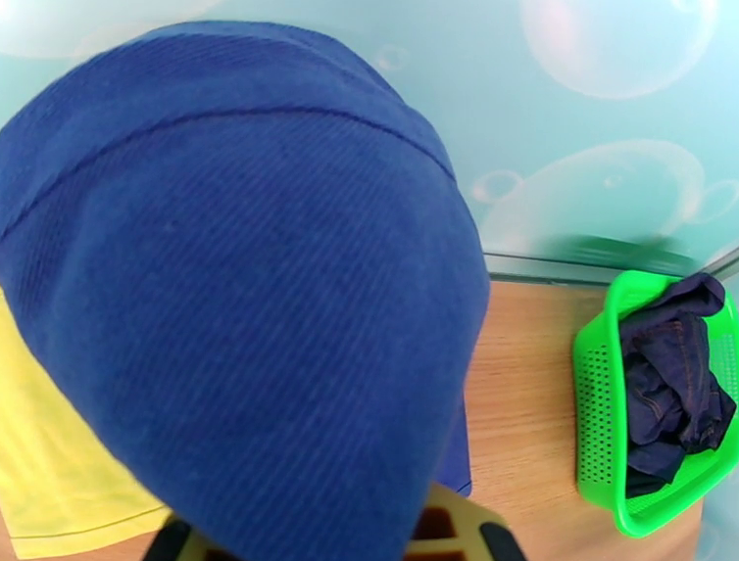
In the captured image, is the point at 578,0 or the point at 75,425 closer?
the point at 578,0

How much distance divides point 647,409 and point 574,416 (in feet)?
0.30

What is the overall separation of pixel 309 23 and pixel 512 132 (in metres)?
0.17

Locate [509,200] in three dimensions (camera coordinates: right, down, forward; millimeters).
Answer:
(135, -76, 374)

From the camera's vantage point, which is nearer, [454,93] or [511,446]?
[454,93]

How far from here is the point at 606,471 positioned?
0.982ft

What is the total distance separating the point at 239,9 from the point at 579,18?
0.649 feet

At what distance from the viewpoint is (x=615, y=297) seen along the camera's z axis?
33.0 centimetres

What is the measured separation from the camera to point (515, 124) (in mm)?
277

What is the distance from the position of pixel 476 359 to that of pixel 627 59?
0.29 meters

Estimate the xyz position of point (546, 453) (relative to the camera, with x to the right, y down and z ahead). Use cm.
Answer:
(18.1, 17.3, 35.6)

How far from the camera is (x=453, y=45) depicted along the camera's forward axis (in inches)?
8.33

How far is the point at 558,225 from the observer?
16.51 inches

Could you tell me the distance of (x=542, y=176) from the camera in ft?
1.11

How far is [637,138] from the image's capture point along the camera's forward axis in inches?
10.91

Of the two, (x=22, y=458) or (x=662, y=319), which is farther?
(x=662, y=319)

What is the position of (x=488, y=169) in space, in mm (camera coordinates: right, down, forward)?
(102, -93, 329)

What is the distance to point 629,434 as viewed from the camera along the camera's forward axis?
35.1 cm

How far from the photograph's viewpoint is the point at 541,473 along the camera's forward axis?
348mm

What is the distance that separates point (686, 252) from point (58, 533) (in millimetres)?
843

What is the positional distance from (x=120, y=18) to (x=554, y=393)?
48.0 centimetres

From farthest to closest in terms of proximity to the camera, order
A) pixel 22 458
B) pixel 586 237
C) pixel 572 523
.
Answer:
pixel 586 237 > pixel 572 523 > pixel 22 458

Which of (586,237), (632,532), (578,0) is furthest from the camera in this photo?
(586,237)
